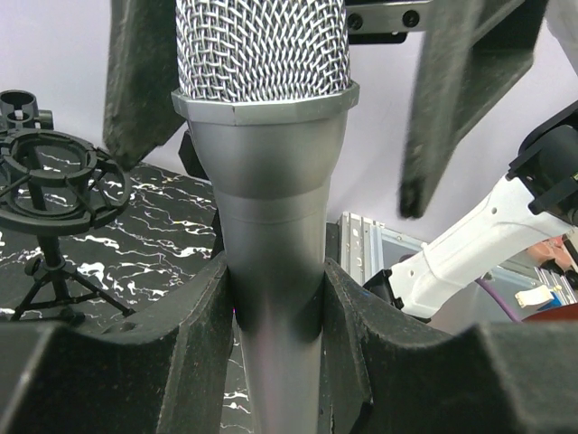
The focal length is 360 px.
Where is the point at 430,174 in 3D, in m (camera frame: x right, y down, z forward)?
(0.028, -0.009, 0.068)

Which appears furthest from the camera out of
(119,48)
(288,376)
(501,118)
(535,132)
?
(501,118)

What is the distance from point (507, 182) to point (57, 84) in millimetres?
742

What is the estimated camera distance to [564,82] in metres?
0.541

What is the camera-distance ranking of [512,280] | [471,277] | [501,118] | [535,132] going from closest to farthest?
[535,132] → [471,277] → [501,118] → [512,280]

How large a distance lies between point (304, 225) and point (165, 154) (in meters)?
0.653

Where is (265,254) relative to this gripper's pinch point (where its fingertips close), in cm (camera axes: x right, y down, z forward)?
(-0.3, -0.8, -4.5)

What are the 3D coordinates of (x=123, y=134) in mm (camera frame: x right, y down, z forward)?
(-45, -24, 99)

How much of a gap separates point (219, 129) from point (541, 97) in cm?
66.1

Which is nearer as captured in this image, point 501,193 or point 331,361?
point 331,361

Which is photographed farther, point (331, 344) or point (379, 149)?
point (379, 149)

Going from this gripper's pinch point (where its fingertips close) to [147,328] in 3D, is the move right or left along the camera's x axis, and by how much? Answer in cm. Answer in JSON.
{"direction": "left", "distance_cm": 2.5}

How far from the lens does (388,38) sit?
136 mm

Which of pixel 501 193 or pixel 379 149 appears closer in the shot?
pixel 501 193

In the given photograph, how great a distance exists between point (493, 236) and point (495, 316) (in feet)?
1.427

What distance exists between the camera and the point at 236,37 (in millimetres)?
74

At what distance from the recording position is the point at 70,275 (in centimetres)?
40.8

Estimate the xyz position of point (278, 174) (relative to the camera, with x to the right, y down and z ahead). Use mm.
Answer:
(-1, -11, 87)

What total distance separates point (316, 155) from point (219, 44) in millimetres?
33

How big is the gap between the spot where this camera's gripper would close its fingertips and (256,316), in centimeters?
3.5

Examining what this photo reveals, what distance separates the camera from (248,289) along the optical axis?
11.3 centimetres

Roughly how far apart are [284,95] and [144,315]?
0.196ft

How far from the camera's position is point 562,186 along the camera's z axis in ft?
0.990

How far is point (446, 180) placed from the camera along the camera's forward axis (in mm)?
681

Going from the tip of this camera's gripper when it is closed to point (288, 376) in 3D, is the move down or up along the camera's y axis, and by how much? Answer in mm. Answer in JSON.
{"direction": "down", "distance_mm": 40}

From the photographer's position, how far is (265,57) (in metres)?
0.075

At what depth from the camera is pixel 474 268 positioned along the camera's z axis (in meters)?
0.388
